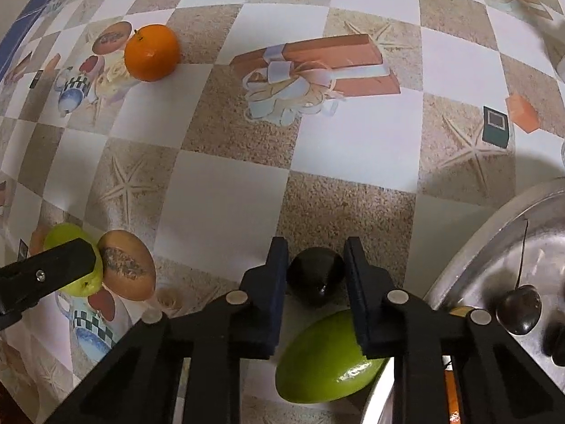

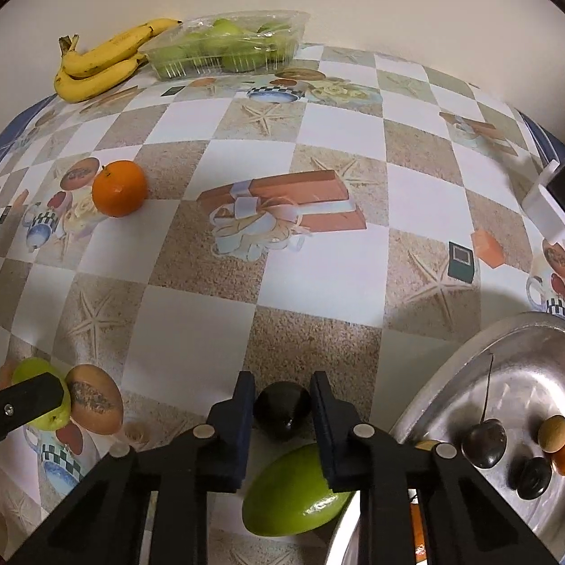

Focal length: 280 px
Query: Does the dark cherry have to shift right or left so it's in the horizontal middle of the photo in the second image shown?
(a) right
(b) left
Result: (b) left
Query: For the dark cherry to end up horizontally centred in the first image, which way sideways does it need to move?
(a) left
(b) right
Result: (a) left
